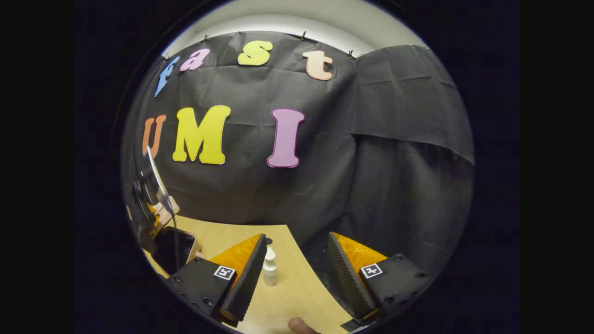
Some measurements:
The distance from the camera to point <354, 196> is 91 cm.
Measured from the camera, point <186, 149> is 60 cm away.
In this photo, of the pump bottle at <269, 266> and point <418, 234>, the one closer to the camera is the pump bottle at <269, 266>.
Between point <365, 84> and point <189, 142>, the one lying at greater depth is point <365, 84>.
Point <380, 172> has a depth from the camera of 75 cm.
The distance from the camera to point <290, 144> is 74 cm.
